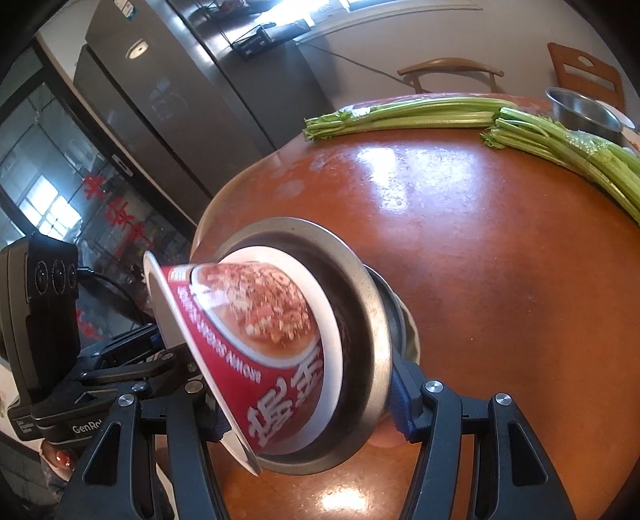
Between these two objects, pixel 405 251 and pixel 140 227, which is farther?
pixel 140 227

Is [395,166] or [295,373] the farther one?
[395,166]

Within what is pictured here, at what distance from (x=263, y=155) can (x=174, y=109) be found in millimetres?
427

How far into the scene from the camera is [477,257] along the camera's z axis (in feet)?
0.623

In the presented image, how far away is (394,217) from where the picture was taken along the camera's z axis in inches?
10.25

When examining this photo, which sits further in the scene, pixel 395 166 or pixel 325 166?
pixel 325 166

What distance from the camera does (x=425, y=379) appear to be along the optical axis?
0.262 feet

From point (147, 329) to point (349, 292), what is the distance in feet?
0.532

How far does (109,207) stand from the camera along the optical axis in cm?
107.4

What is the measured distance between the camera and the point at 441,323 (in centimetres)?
17.6

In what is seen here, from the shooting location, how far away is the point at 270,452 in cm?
9.7

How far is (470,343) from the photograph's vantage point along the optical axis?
0.156m

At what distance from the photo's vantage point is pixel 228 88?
23.98 inches

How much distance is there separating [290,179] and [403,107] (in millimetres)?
240

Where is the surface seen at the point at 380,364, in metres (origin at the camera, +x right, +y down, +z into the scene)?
(0.024, 0.034, 0.086)

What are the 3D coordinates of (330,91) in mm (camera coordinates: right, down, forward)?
(76, -965, 1044)

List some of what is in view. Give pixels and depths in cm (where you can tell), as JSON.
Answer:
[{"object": "wide-rimmed metal bowl", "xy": [376, 304], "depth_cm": 9.3}, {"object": "white bowl", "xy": [331, 321], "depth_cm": 9.3}, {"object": "red printed paper bowl", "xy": [256, 340], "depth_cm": 7.4}, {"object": "steel basin", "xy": [584, 110]}]

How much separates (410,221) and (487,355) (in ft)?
0.515
